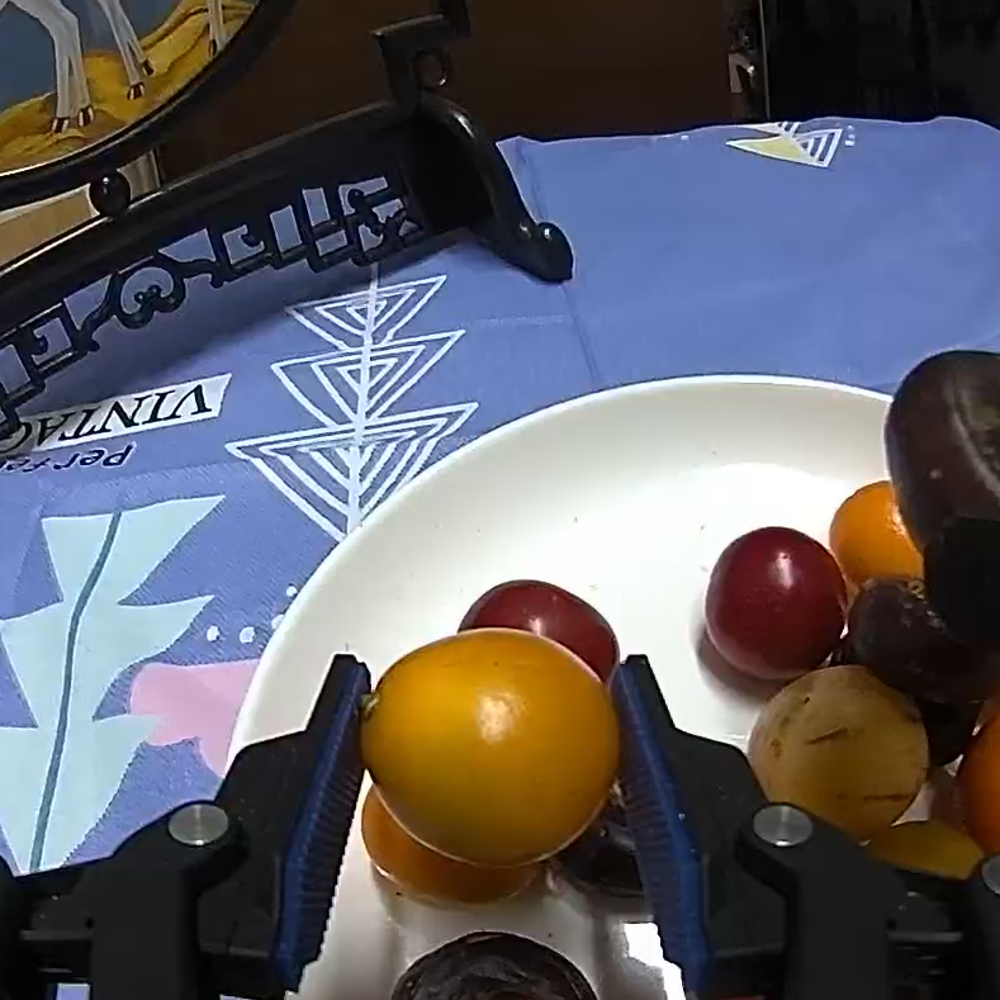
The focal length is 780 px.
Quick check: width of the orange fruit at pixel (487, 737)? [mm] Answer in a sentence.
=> The real-world width of the orange fruit at pixel (487, 737) is close to 36 mm.
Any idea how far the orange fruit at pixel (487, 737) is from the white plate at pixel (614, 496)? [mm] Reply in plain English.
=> Straight-line distance, the orange fruit at pixel (487, 737) to the white plate at pixel (614, 496): 149 mm.
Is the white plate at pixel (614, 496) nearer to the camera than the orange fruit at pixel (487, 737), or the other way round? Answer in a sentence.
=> Weighing the orange fruit at pixel (487, 737) against the white plate at pixel (614, 496) for camera distance, the nearer is the orange fruit.
